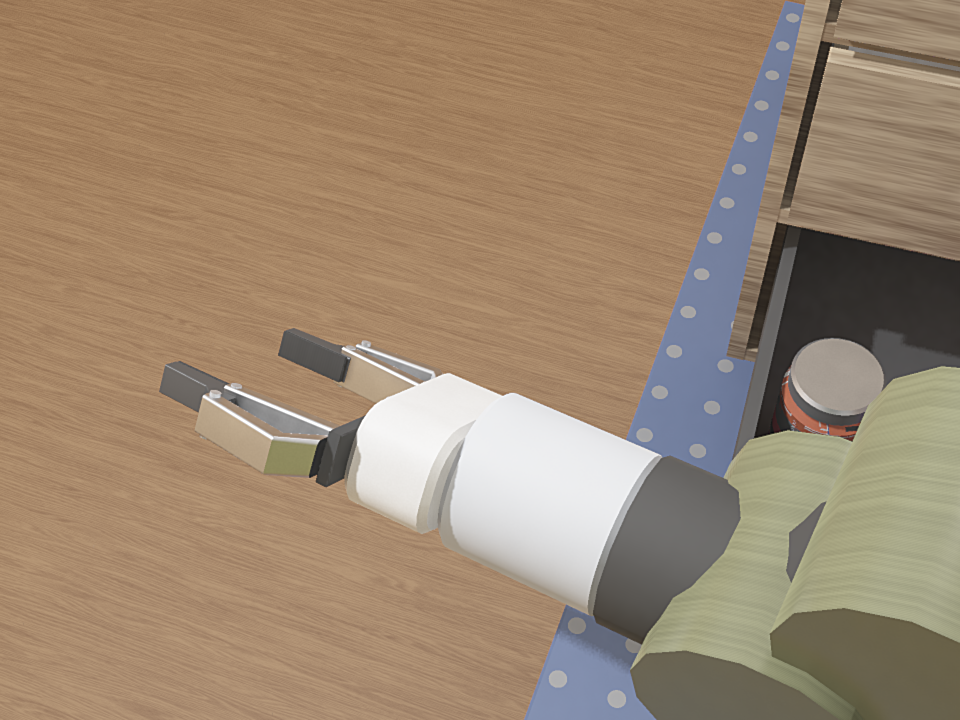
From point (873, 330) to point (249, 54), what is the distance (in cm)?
168.8

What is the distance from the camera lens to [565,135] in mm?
2313

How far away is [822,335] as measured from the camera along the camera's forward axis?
97.1cm

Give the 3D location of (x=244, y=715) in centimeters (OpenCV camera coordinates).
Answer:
(-29.2, 44.1, 173.9)

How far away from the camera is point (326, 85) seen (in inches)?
94.01

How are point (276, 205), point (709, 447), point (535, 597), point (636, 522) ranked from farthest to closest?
point (276, 205) → point (535, 597) → point (709, 447) → point (636, 522)

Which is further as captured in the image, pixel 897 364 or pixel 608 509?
pixel 897 364

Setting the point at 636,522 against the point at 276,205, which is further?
the point at 276,205

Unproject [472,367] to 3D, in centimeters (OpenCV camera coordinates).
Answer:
(-1.1, 1.1, 204.2)

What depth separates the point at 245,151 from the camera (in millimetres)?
2300

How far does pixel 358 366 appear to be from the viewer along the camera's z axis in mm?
655

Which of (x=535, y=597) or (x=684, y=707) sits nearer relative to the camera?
(x=684, y=707)

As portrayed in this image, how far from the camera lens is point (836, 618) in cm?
44.4

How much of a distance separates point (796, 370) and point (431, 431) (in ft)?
1.127

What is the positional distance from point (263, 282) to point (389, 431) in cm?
161.7

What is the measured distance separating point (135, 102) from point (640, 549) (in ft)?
6.608

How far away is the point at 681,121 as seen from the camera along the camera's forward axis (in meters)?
2.328

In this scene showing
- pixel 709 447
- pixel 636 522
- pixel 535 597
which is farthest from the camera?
pixel 535 597

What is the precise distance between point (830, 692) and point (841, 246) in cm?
58.9

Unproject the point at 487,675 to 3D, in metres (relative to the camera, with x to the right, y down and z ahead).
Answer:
(0.009, 0.397, 1.766)

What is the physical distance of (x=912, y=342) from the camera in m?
0.967

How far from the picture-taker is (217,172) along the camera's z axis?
2.273m

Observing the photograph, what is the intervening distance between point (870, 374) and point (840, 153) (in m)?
0.134
